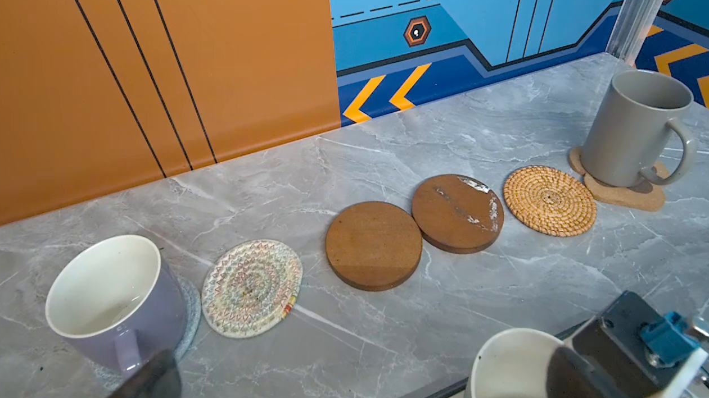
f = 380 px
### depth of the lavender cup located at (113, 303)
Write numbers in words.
Thirty-six centimetres

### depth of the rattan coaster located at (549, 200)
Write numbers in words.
Forty-seven centimetres

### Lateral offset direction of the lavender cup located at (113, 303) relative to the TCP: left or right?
Left

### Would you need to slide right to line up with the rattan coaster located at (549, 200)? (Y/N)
Y

